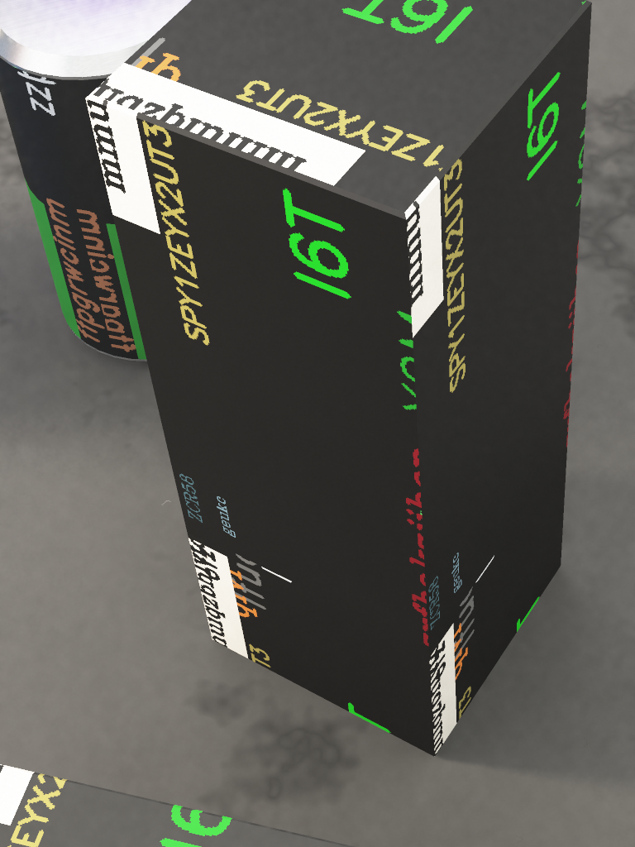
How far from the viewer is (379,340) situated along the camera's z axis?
32.2cm

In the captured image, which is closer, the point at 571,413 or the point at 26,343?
the point at 571,413

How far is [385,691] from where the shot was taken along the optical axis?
0.428 meters

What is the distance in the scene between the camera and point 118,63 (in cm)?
44.8

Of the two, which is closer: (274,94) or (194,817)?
(274,94)

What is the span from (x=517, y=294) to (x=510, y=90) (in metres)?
0.057

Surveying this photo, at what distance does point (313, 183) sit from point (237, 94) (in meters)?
0.030

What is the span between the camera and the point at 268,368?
35.2 centimetres

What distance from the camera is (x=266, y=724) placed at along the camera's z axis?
0.450 meters

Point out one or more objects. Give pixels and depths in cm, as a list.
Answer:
- box [360,324]: 32.2 cm

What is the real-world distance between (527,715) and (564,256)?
0.137 meters

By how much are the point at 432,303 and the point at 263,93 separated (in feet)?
0.169

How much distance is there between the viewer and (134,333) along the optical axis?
52.5 centimetres

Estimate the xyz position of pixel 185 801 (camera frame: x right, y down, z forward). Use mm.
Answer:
(-35, 99, 437)

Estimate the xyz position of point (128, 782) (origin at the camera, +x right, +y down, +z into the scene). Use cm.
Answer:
(-5.0, 9.6, 44.2)

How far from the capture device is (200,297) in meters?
0.348

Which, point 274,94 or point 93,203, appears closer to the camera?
point 274,94

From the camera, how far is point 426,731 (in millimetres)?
431
